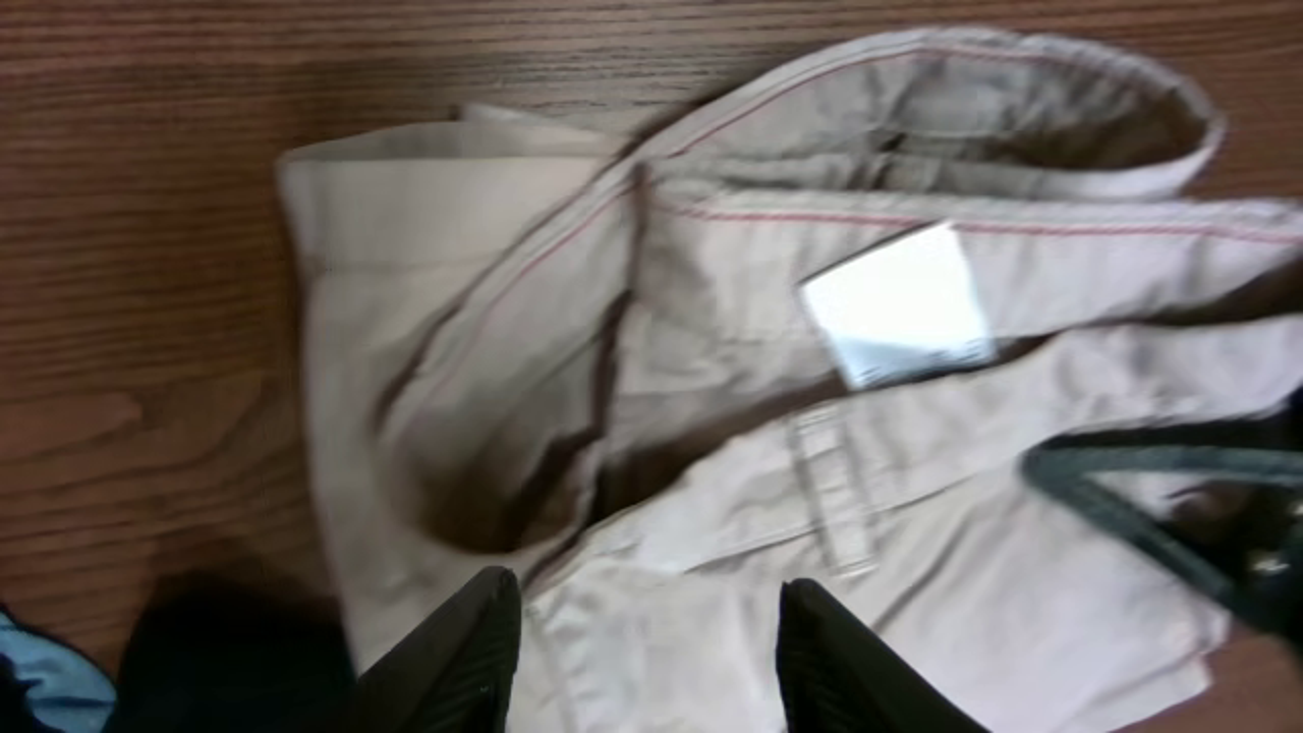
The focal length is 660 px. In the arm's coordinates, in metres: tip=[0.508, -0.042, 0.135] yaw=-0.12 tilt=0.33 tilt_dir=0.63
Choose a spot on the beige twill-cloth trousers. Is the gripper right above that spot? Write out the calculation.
Beige twill-cloth trousers: at (573, 377)
Spot straight below the gripper: (553, 377)
Offset right in the picture ≈ 0.007 m
Offset up in the picture ≈ 0.000 m
Picture right, in the arm's axes = (cos(yaw), sin(yaw)) = (cos(-0.12), sin(-0.12)) = (0.993, -0.120)
Picture up, in the arm's axes = (-sin(yaw), cos(yaw)) = (0.120, 0.993)
Move = offset right · picture right + offset up · picture up = 0.007 · (0.993, -0.120) + 0.000 · (0.120, 0.993) = (0.007, -0.001) m
Goal = tip + move = (0.508, -0.042) + (0.007, -0.001) = (0.515, -0.043) m
Length of the move = √(0.007² + (-0.001)²) = 0.007 m
Lined up (within 0.02 m)? 0.007 < 0.02, so yes
